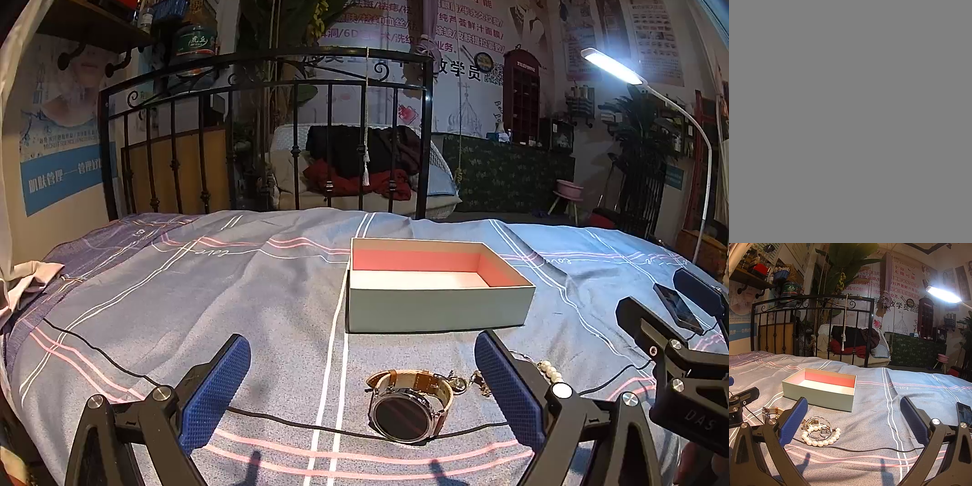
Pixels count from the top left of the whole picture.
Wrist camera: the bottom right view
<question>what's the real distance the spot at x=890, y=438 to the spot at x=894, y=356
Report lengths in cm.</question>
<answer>Estimated: 240.4 cm.</answer>
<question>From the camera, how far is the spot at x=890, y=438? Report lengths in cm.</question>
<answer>That's 17.7 cm.</answer>
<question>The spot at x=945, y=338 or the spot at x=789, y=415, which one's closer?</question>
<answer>The spot at x=789, y=415, by the look of it.</answer>
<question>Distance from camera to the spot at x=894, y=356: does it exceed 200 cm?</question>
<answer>yes</answer>
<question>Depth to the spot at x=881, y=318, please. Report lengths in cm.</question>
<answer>Roughly 253.8 cm from the viewpoint.</answer>
